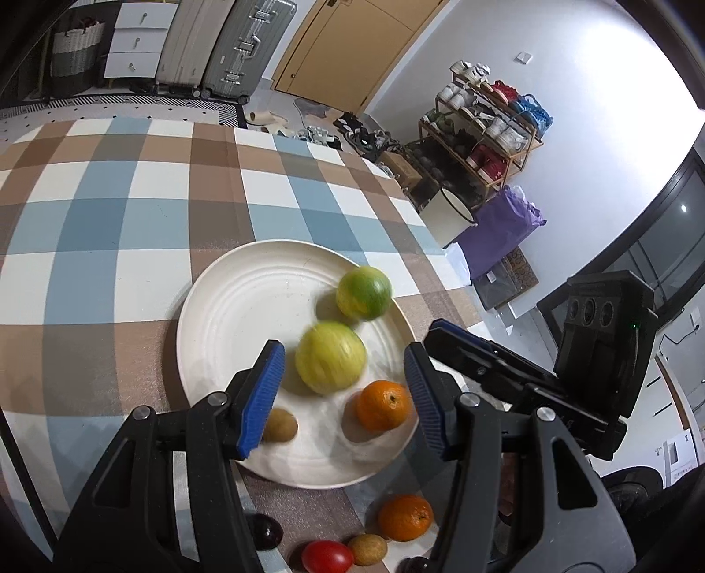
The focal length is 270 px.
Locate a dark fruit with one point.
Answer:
(268, 531)

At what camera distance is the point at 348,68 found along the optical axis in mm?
1854

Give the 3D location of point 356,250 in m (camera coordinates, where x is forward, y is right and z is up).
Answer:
(0.320, 0.014, 0.031)

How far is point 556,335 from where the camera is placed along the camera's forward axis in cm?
165.7

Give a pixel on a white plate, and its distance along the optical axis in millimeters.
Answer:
(229,309), 188 millimeters

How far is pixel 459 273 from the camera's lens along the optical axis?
4.267 feet

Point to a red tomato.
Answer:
(327, 556)

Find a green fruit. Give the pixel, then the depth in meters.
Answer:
(364, 292), 0.215 meters

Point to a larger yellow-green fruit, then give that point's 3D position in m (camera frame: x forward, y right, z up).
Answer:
(331, 357), at (0.168, -0.009, -0.052)

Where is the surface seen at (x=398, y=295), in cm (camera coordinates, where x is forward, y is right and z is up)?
(31.4, 6.3, -2.2)

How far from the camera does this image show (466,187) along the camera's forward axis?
4.809ft

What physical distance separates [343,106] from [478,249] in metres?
1.869

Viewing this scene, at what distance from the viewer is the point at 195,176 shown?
0.254 m

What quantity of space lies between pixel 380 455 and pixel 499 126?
61.63 inches

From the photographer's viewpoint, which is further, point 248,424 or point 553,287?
point 553,287

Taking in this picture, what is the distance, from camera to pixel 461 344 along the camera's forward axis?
0.146 m

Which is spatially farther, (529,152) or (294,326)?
(529,152)

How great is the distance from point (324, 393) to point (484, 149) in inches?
61.05

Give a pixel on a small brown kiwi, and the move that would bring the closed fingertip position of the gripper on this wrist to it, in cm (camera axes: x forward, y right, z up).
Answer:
[280, 426], offset (0.9, -3.8, -5.3)

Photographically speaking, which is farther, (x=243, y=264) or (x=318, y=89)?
(x=318, y=89)

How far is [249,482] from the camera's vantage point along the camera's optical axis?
0.417 feet

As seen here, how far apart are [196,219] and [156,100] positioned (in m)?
1.500

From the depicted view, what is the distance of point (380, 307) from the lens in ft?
0.723
